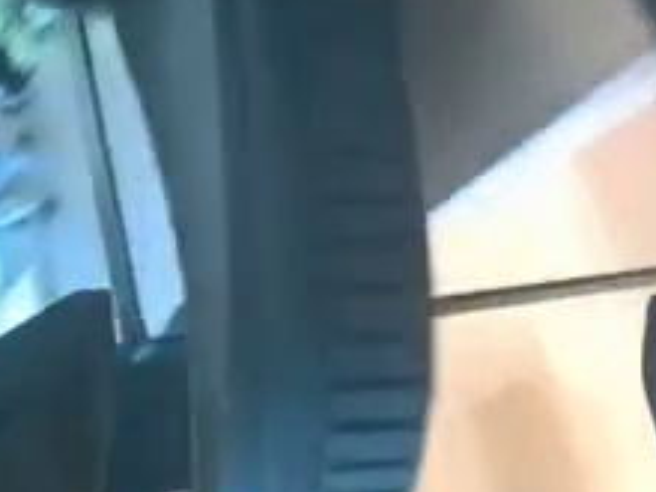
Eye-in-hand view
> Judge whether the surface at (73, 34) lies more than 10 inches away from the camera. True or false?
true
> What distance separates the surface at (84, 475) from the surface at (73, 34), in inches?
Going straight from the surface at (84, 475) to the surface at (73, 34) covers 18.2 inches.
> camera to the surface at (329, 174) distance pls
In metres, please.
Looking through the camera, the surface at (329, 174) is about 0.128 metres away.
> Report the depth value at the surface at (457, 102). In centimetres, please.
The surface at (457, 102) sits 14.9 centimetres from the camera.
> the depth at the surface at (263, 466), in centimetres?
The z-distance from the camera to the surface at (263, 466) is 12.4 centimetres.
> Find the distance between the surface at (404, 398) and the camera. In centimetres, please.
The surface at (404, 398) is at a depth of 12.0 centimetres.
